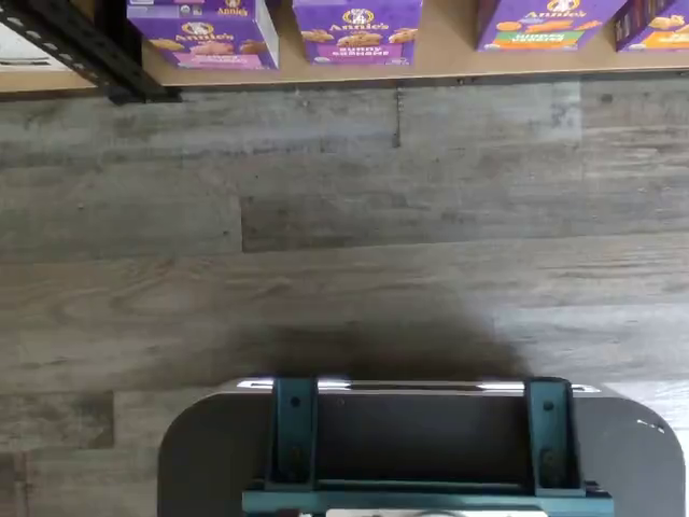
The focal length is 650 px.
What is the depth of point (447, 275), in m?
0.947
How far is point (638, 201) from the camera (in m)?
0.941
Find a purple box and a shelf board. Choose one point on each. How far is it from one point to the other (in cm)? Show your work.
Purple box: at (226, 35), depth: about 74.3 cm
Shelf board: at (446, 54), depth: about 88.8 cm
Gap in the image plane: about 27.2 cm
Depth gap = 88.8 - 74.3 = 14.5 cm
Distance = sqrt(gap in the image plane^2 + depth gap^2) = sqrt(27.2^2 + 14.5^2) = 30.8 cm
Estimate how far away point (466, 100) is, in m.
0.953
